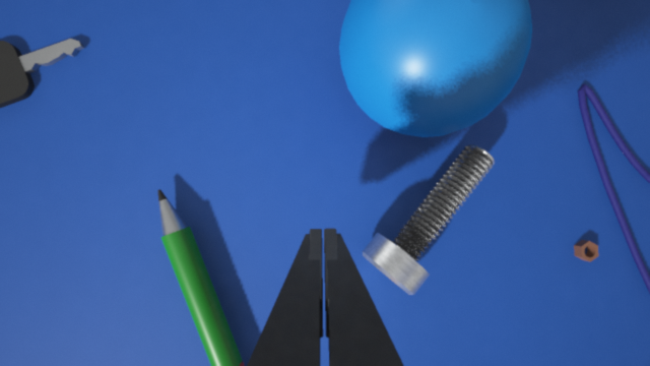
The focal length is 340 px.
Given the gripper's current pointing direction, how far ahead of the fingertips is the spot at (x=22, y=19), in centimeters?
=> That'd be 6.2 cm.
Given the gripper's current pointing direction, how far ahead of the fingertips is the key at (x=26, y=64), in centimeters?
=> That'd be 5.0 cm.
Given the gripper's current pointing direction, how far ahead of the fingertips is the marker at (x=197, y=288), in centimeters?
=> That'd be 0.5 cm.
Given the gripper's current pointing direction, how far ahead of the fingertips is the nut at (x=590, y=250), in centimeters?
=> That'd be 3.5 cm.
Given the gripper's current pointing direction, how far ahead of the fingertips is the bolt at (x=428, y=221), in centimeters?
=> That'd be 1.8 cm.
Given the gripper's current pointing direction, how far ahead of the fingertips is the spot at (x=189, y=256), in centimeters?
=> That'd be 1.2 cm.
